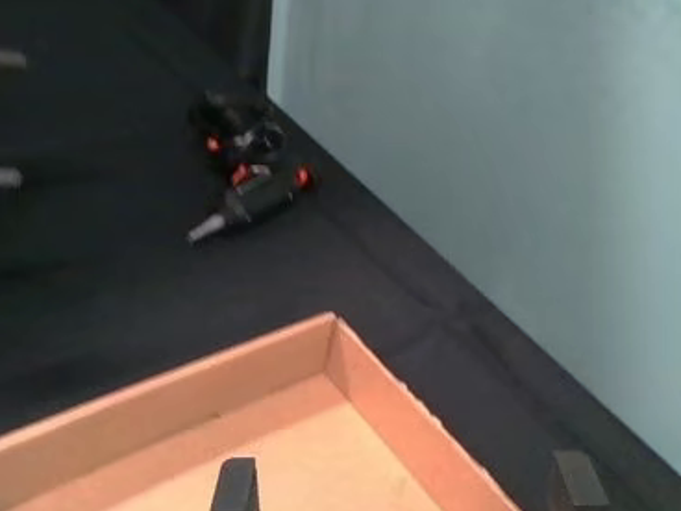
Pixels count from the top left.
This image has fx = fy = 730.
The spot at 245,187 is how far from the spot at 160,295? Measure in centimeters. Tell me briefly.
Looks like 10.0 centimeters.
Check: the spot at 4,232 nearer than 61 centimeters to camera? Write 1 for yes and 0 for no.
1
Which is closer: the spot at 245,187, the spot at 324,352? Tell me briefly.
The spot at 324,352 sits closer.
